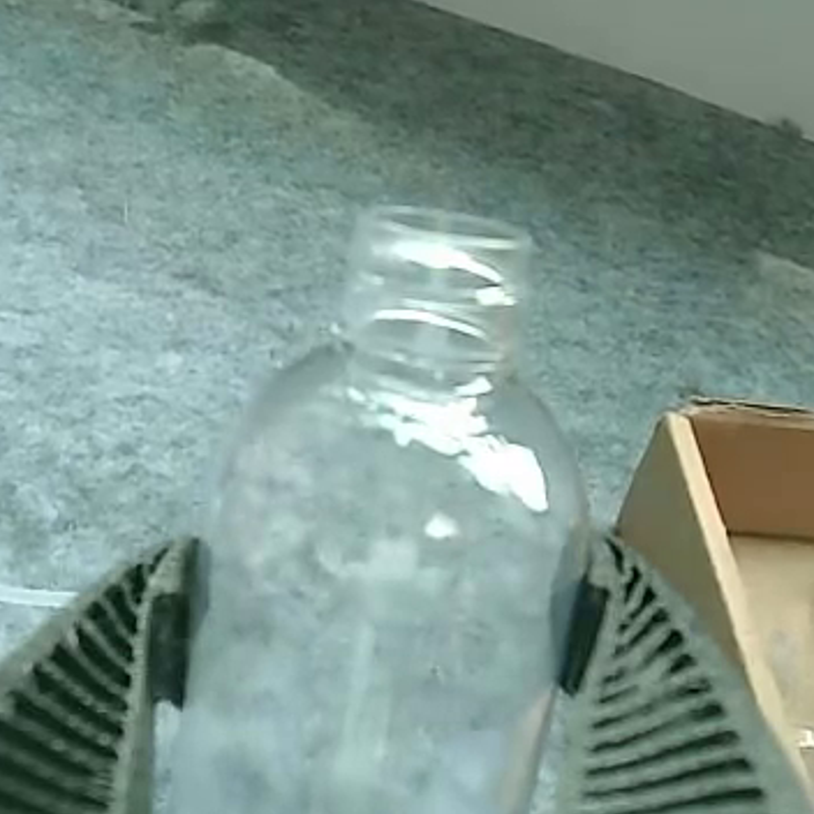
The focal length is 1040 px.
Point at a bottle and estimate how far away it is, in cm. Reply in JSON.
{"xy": [401, 523], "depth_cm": 11.5}
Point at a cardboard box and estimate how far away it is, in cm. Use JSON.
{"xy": [750, 498], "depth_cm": 25.5}
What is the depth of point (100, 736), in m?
0.095
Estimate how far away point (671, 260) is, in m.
0.352
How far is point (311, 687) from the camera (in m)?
0.118
